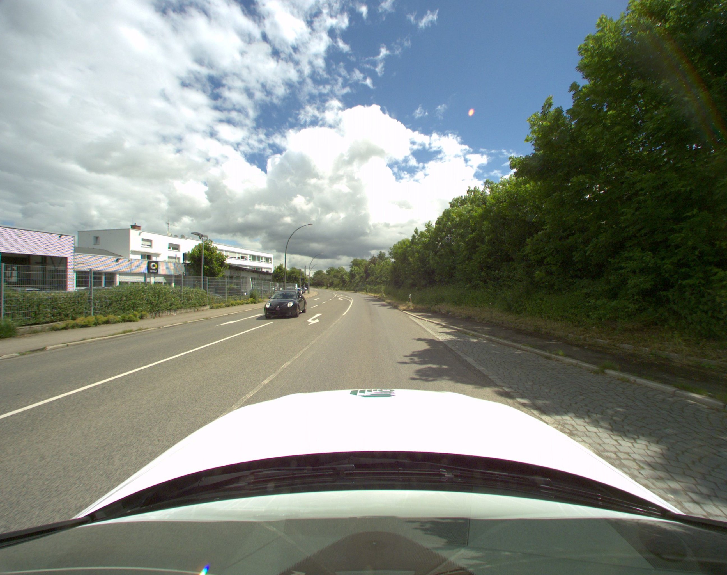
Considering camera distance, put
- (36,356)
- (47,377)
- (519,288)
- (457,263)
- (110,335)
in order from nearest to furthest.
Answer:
(47,377) < (36,356) < (110,335) < (519,288) < (457,263)

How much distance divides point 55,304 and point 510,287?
18.3m

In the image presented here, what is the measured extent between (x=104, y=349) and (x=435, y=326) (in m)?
10.1

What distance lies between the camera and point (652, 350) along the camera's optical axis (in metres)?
5.95

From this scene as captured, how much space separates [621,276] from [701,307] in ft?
6.14

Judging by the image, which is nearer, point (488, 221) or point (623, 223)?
point (623, 223)

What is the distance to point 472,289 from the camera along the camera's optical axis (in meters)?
16.3

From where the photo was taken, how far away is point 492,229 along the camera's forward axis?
14.5m

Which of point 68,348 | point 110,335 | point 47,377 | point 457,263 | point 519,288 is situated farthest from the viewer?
point 457,263

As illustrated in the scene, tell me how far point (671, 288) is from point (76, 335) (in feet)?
54.6

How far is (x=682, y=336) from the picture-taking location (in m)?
5.99

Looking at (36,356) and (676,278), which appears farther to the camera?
(36,356)

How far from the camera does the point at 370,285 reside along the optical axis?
6929cm

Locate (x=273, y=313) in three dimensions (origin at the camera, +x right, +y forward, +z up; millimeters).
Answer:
(-4909, 14069, -1387)

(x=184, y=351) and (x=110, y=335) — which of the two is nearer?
(x=184, y=351)

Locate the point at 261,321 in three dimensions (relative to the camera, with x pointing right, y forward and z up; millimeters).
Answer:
(-5046, 12836, -1629)

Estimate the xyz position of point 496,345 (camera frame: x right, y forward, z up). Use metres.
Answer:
(3.37, 7.17, -1.55)

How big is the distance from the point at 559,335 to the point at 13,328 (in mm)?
16286

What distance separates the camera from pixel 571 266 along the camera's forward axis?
9897 millimetres

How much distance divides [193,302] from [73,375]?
12.6 m

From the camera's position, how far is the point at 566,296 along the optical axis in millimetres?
9331

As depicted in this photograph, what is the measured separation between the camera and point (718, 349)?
211 inches

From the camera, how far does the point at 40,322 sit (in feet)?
29.3
